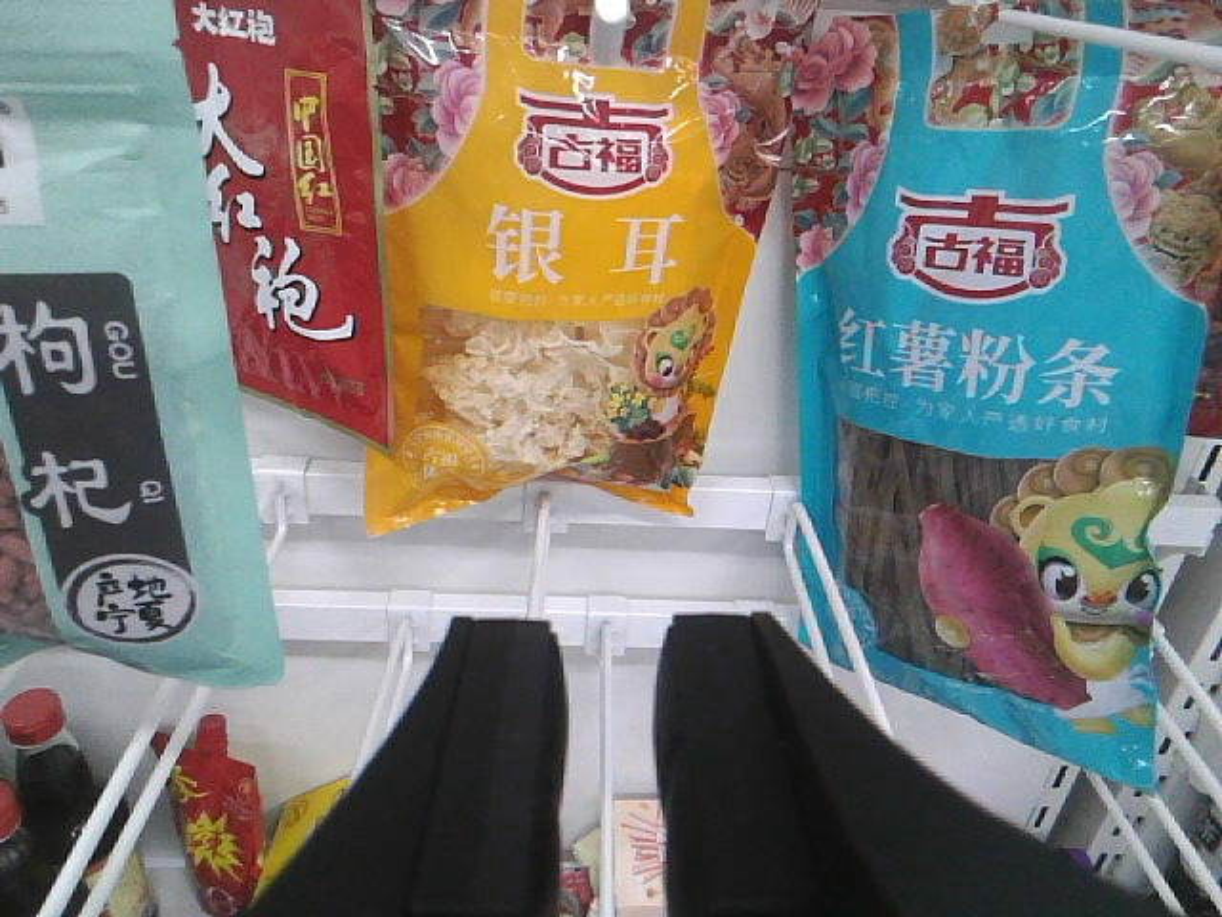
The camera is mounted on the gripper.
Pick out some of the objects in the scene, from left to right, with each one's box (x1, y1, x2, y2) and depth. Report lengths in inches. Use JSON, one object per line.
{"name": "light green food bag", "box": [0, 0, 283, 686], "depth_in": 9.2}
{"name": "dark glass bottle", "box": [0, 688, 157, 917], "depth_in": 22.4}
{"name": "red snack packet", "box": [168, 714, 265, 917], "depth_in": 25.0}
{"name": "red snack packet", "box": [174, 0, 391, 445], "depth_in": 15.0}
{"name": "yellow snack packet", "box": [256, 778, 349, 898], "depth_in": 26.5}
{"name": "white metal display hook", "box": [265, 487, 288, 565], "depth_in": 20.8}
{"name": "white metal display hook", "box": [349, 615, 414, 781], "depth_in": 24.6}
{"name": "yellow snack packet", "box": [367, 0, 756, 535], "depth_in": 16.2}
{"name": "white metal display hook", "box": [525, 491, 552, 619], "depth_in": 20.6}
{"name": "beige box", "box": [613, 797, 666, 917], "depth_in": 26.8}
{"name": "white metal display hook", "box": [783, 502, 894, 736], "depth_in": 20.3}
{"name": "blue food bag", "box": [794, 8, 1207, 787], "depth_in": 16.5}
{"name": "white metal display hook", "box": [997, 8, 1222, 71], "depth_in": 13.4}

